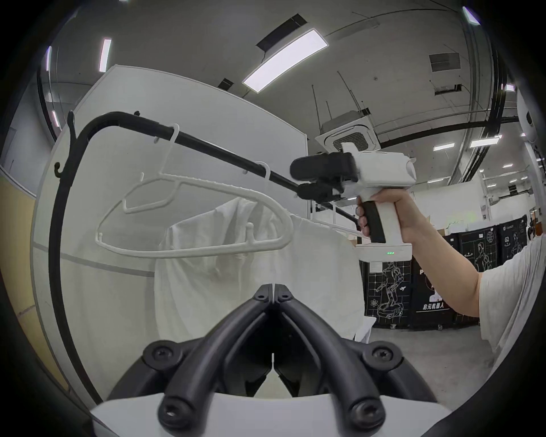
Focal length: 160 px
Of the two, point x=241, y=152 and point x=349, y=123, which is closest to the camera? point x=241, y=152
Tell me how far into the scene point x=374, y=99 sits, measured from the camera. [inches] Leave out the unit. 106.6
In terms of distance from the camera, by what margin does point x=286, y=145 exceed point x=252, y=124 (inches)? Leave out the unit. 4.4
